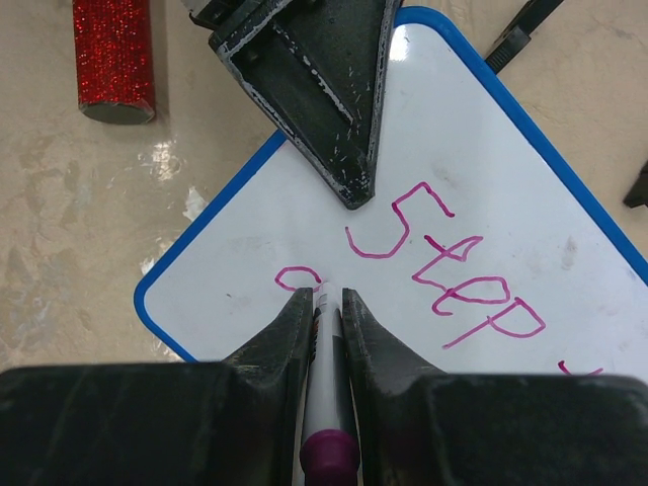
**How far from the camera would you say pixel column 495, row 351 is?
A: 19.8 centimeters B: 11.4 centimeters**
A

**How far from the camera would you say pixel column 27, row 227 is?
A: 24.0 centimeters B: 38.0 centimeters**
A

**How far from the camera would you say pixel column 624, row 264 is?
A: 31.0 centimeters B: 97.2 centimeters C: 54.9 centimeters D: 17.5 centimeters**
D

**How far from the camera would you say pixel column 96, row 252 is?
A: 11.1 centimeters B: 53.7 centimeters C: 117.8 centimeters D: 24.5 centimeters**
D

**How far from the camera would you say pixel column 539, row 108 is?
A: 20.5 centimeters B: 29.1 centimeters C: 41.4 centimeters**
B

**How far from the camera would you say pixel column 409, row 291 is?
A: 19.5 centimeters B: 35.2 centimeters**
A

